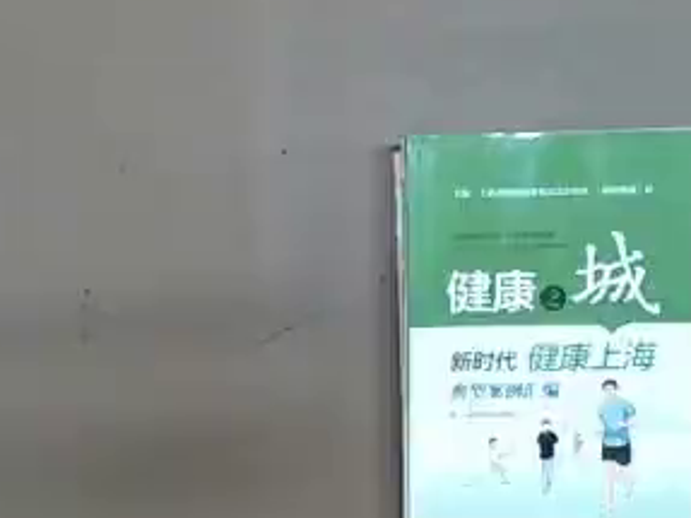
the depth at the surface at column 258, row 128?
59.3 centimeters
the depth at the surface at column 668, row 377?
56.0 centimeters
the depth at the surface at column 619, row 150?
55.0 centimeters
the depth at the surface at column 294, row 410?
60.2 centimeters
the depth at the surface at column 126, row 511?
60.7 centimeters
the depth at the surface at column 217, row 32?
59.0 centimeters
